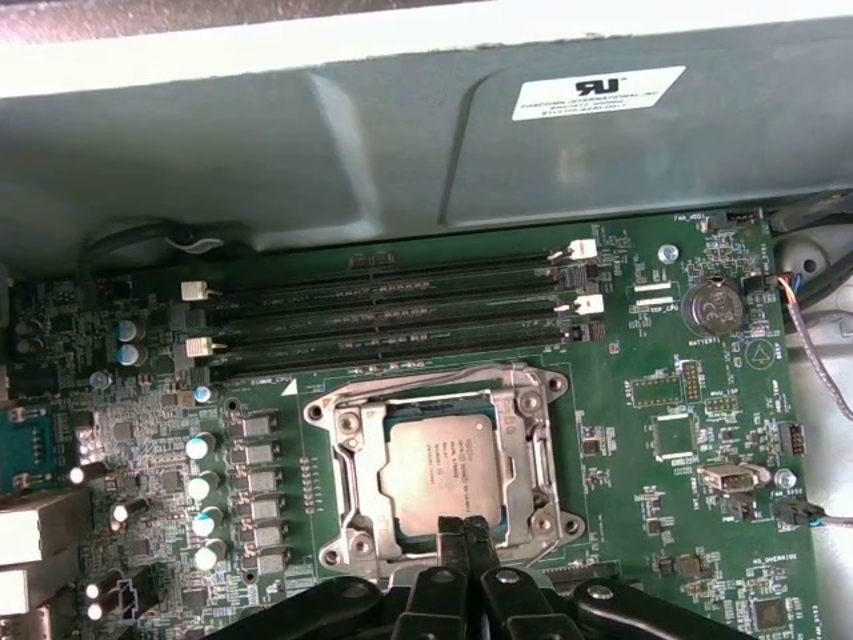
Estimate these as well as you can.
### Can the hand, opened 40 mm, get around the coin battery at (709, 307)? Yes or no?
Yes.

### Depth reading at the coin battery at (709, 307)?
205 mm.

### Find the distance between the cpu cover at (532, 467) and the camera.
201 mm.

